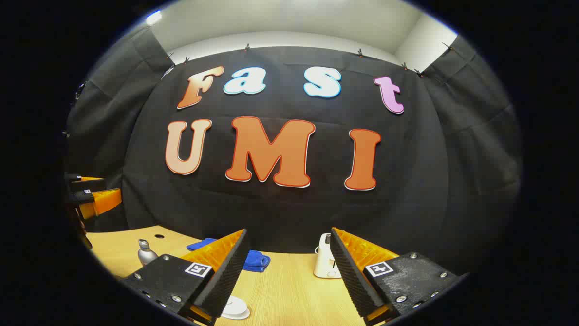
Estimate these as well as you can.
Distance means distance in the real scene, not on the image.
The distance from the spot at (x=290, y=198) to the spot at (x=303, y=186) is 3.2 inches.
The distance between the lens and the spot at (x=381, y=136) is 24.6 inches.
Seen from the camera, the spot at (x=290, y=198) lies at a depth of 25.4 inches.
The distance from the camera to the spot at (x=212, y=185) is 25.6 inches.
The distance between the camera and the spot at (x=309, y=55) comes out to 29.2 inches.
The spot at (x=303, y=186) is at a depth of 25.2 inches.
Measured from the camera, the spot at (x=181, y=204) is 24.6 inches away.
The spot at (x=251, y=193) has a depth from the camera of 25.7 inches.
